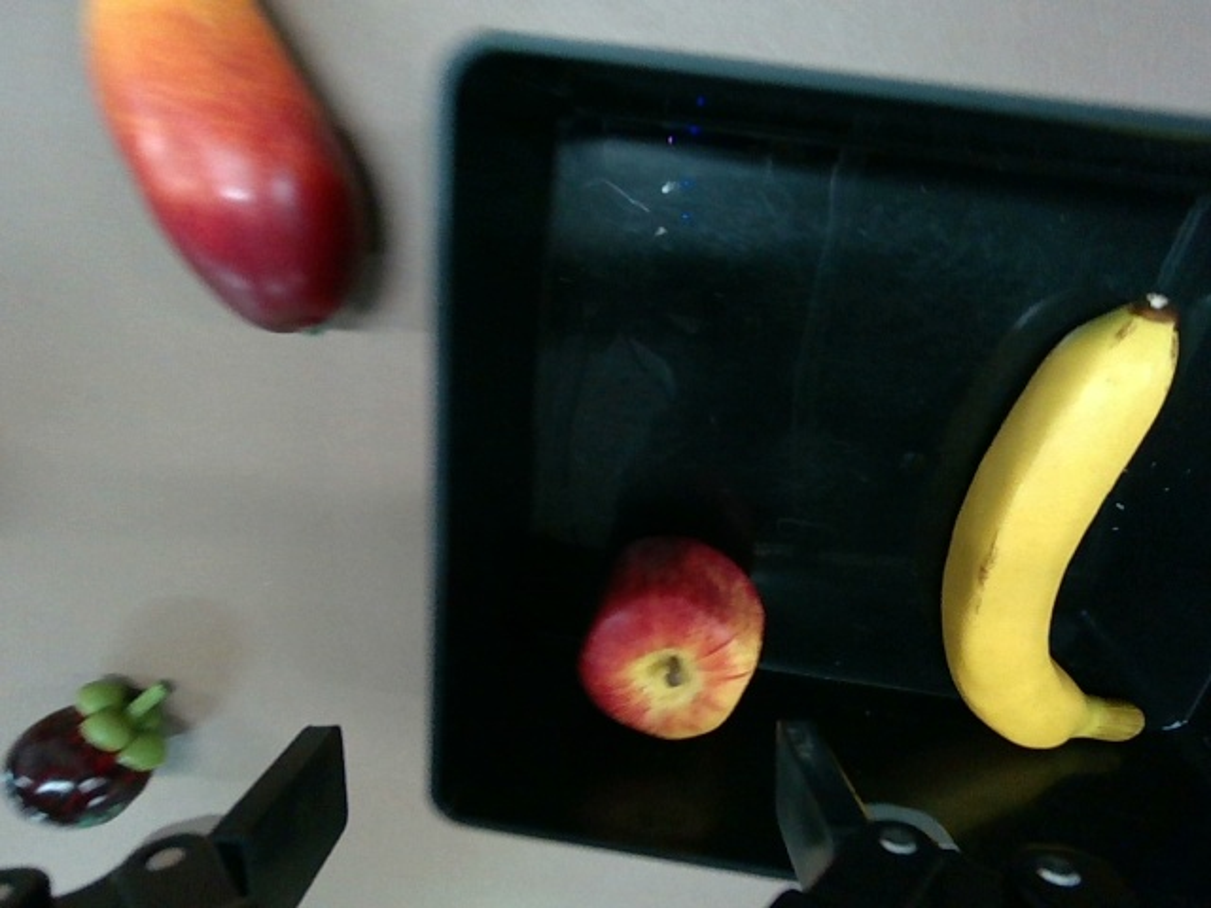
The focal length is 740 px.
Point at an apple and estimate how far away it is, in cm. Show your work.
Position in the image: (672, 638)
Edge pixels: (638, 731), (715, 548)
Span in pixels = √((715 − 638)² + (731 − 548)²) = 199 px
Physical span ≈ 7.4 cm
Distance from the camera = focal length × physical span / span in pixels = 740 × 7.4 / 199 = 27.5 cm
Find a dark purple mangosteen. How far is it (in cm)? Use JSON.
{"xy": [86, 755], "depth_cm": 34.2}
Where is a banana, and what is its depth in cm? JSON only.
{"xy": [1045, 540], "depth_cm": 25.4}
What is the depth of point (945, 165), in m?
0.242
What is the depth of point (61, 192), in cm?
27.8
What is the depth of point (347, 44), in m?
0.248
